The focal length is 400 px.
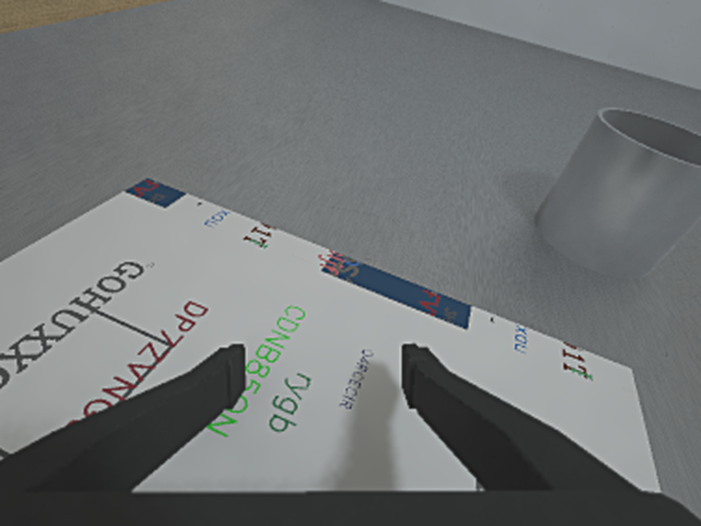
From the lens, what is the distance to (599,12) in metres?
0.89

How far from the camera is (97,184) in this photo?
0.773 feet

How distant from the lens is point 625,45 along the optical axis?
2.985 feet

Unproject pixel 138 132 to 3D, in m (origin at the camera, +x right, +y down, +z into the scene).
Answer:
(-0.152, -0.093, 0.289)

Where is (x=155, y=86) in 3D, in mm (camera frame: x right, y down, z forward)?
(-171, -154, 354)

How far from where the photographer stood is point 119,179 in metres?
0.24

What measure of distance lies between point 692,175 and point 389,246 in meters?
0.17

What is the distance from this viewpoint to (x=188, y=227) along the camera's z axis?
0.732 feet

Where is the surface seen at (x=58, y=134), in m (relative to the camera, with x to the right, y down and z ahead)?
(-0.194, -0.085, 0.267)

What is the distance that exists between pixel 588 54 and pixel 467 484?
3.572 feet

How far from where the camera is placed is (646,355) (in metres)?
0.22

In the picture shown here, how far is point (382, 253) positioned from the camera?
241 millimetres

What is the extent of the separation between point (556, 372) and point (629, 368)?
46 mm

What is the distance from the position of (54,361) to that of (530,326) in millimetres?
222

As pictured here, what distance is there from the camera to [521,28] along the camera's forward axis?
93.6 centimetres

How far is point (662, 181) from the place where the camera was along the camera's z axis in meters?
0.23

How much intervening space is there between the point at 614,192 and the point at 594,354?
0.10 metres

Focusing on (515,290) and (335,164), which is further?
(335,164)

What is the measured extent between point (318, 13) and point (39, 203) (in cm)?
65.5
